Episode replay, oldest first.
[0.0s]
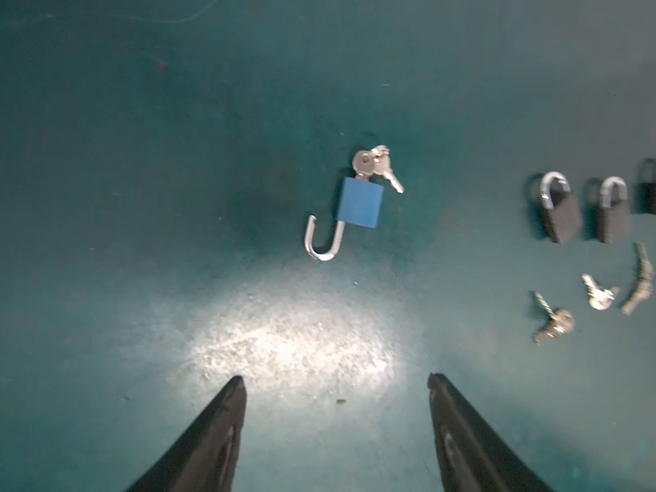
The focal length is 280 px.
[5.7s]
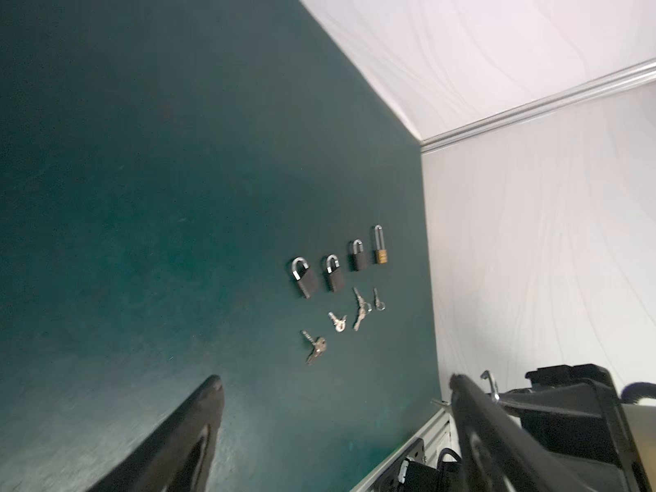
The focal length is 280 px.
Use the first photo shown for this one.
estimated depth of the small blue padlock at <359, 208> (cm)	16.2
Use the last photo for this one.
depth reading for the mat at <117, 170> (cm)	23.2
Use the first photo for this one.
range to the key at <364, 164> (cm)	16.4
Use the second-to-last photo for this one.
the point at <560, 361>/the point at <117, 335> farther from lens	point at <560, 361>
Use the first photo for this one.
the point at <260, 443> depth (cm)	17.5
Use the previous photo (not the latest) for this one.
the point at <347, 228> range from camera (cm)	17.3
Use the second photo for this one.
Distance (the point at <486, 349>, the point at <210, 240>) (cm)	74.7
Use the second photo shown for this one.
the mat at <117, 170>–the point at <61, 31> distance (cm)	10.3
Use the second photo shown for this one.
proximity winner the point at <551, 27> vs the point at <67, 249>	point at <67, 249>
